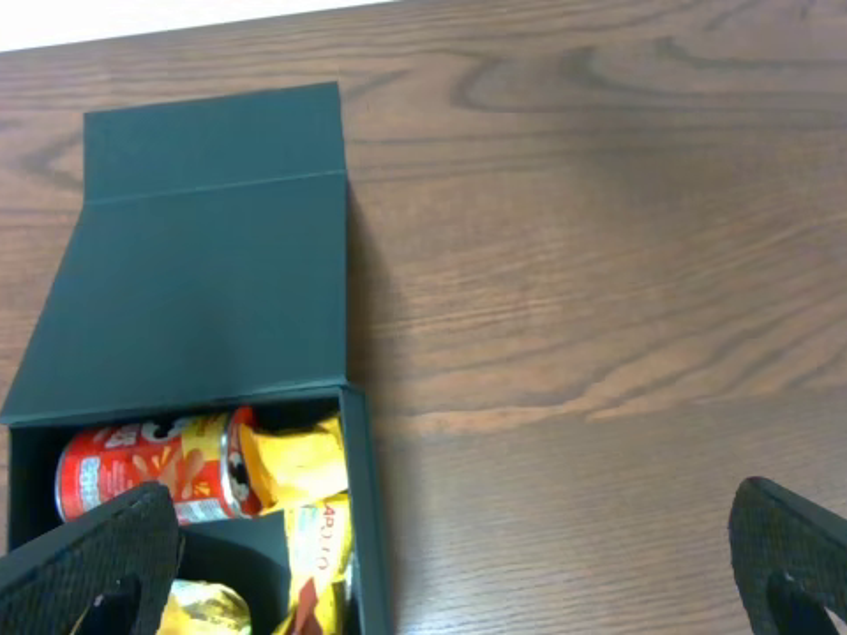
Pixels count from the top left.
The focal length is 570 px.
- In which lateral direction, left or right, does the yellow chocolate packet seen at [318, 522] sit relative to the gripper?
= left
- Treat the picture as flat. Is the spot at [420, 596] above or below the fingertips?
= below
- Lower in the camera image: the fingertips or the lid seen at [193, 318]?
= the fingertips
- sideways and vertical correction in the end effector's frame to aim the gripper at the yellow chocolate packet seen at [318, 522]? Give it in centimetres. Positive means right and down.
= (-8.2, 20.3)
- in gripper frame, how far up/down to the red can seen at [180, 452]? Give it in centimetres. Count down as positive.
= 13.9
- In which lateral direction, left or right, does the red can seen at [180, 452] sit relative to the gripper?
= left
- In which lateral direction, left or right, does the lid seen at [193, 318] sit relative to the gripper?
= left
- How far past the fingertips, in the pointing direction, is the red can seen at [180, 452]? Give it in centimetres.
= 19.5
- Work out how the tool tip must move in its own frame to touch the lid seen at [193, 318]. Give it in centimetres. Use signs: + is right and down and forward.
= (-16.0, 8.0, 25.3)
